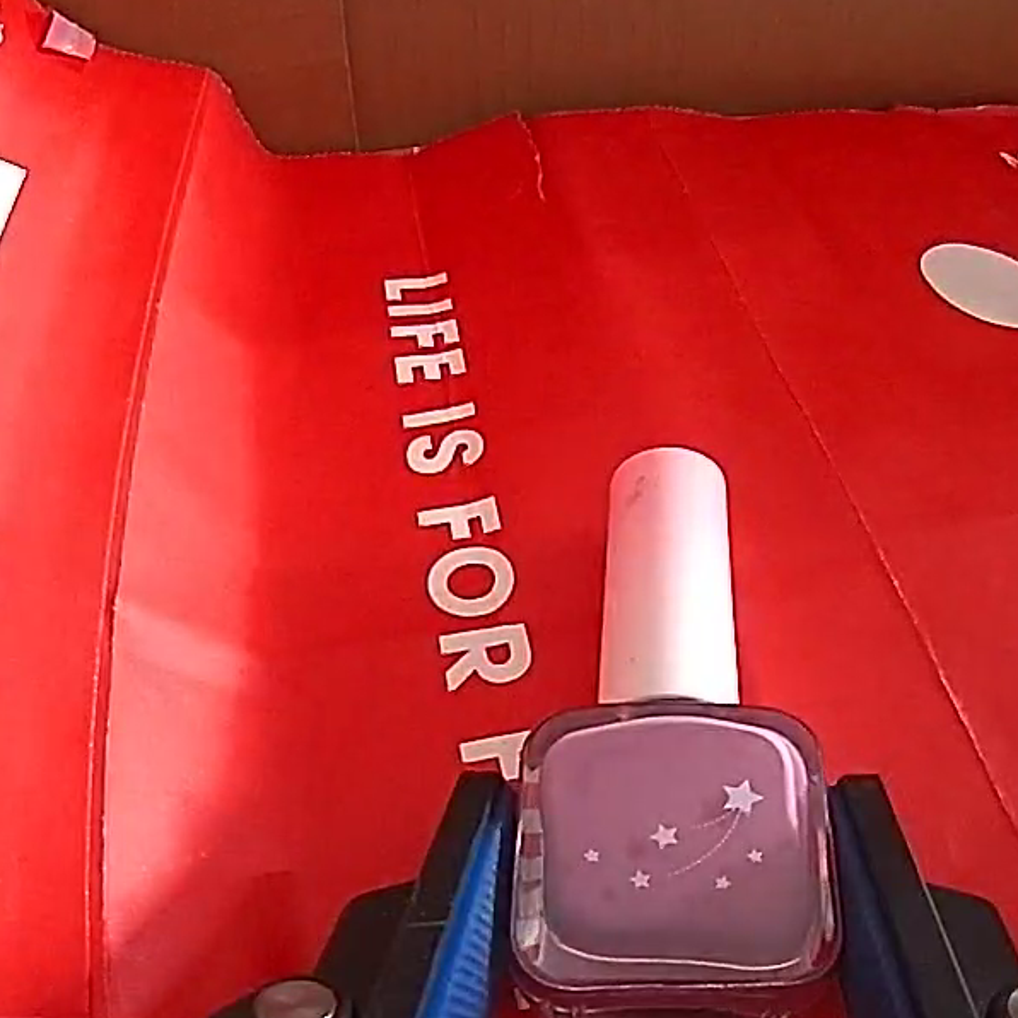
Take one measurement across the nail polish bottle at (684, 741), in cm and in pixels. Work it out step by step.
Actual span ≈ 3.2 cm
Endpoints: (527, 747), (814, 737)
Span in the image = sqrt((814 - 527)^2 + (747 - 737)^2) = 287 px
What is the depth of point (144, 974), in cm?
9.8
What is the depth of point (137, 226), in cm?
16.5
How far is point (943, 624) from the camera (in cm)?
15.2
